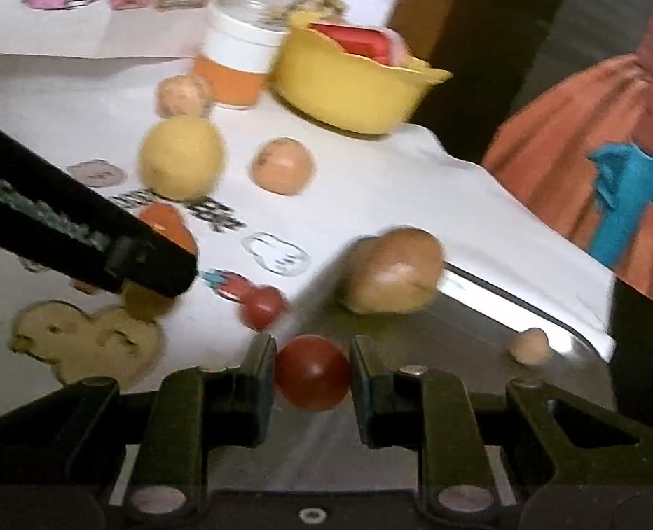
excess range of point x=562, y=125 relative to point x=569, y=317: 394 mm
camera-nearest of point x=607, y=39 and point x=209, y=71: point x=209, y=71
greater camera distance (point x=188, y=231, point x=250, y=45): point x=250, y=45
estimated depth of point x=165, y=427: 75 mm
